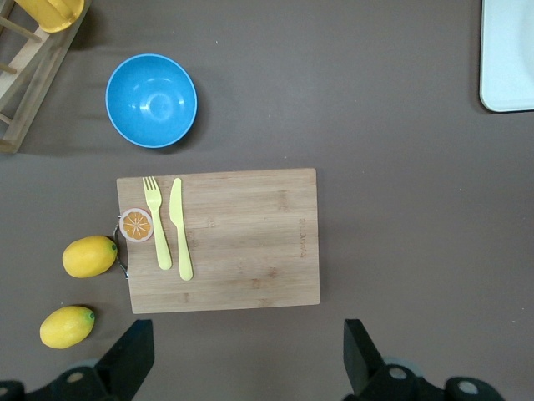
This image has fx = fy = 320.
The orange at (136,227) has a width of 5.5 centimeters.
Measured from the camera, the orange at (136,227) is 54.0 centimeters away.
